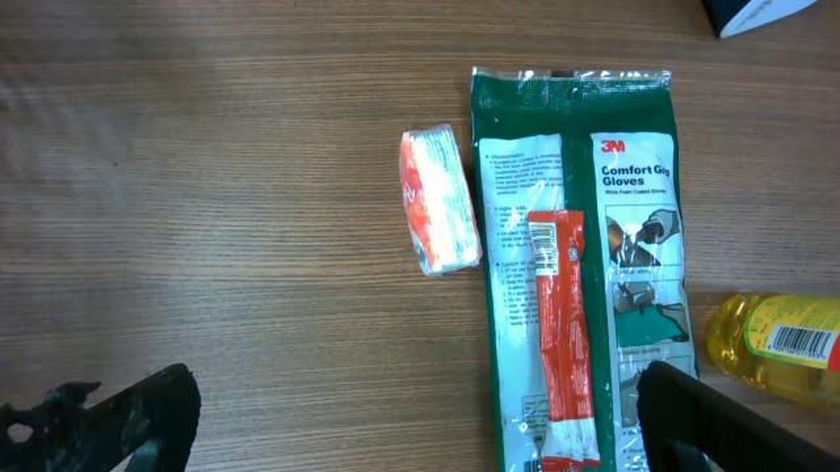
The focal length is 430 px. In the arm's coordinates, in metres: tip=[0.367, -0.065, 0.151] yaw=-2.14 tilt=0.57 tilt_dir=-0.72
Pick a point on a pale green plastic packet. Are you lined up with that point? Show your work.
Pale green plastic packet: at (575, 150)
Spot straight below the gripper: (393, 322)
Error right in the picture ~ 0.110 m
Error up in the picture ~ 0.107 m
Picture right, in the arm's axes = (cos(yaw), sin(yaw)) = (cos(-2.14), sin(-2.14)) = (-0.539, -0.842)
Picture up, in the arm's axes = (-sin(yaw), cos(yaw)) = (0.842, -0.539)
Move = error right * picture right + error up * picture up = 0.110 * (-0.539, -0.842) + 0.107 * (0.842, -0.539) = (0.031, -0.150) m
Goal = tip + move = (0.367, -0.065) + (0.031, -0.150) = (0.398, -0.215) m
Length of the move = sqrt(0.031**2 + (-0.150)**2) = 0.153 m
Lined up (within 0.02 m)? 0.153 >= 0.02, so no
